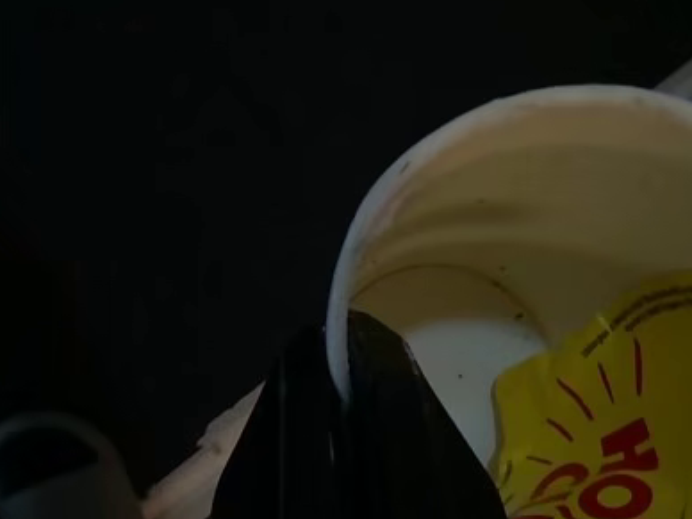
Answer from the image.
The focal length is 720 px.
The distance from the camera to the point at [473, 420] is 142 mm.
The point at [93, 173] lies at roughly 531 mm from the camera.
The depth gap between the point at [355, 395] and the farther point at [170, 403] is 513 mm.
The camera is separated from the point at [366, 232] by 92 mm.
